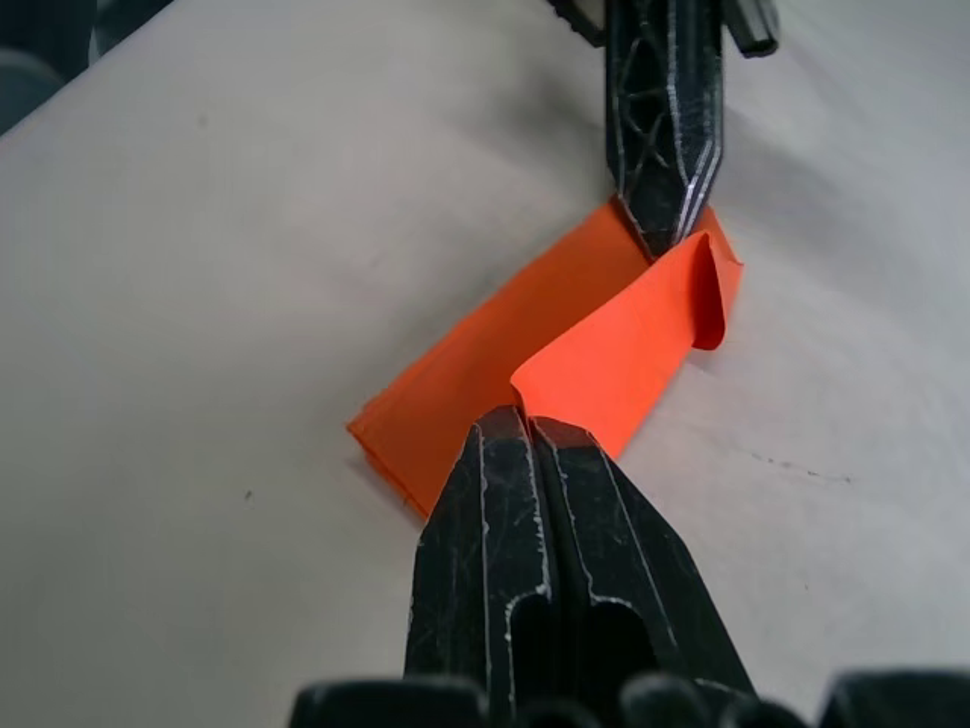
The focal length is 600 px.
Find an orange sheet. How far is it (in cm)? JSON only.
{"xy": [581, 342], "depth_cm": 12.0}
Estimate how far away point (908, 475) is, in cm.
15.4
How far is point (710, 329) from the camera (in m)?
0.148
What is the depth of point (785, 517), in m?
0.138
